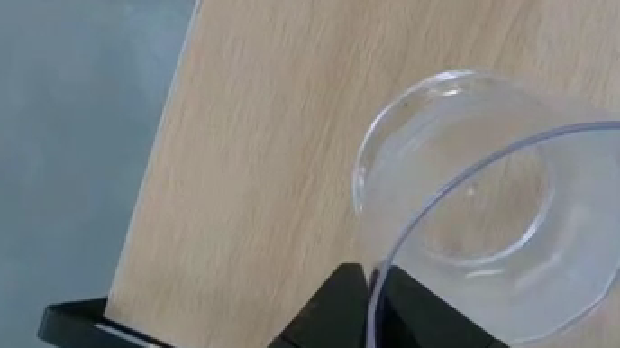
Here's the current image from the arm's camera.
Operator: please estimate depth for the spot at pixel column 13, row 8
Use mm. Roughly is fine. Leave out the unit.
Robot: 1345
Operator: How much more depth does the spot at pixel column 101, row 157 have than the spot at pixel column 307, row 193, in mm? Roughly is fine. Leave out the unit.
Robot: 1069
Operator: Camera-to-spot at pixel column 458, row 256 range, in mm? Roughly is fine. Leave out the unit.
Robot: 179
